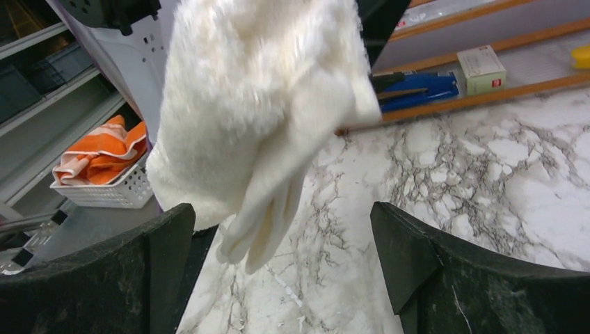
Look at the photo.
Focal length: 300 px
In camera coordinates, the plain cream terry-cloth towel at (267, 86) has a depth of 7.3 centimeters.
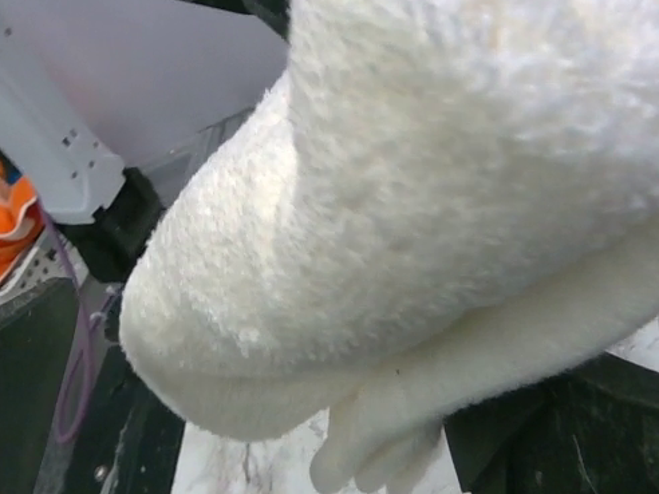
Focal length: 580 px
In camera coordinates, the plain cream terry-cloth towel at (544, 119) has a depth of 4.9 centimeters.
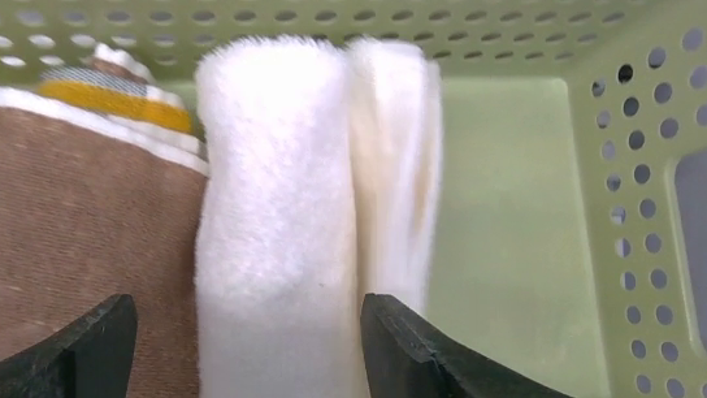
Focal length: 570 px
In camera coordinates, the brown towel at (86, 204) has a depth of 17.8 centimeters.
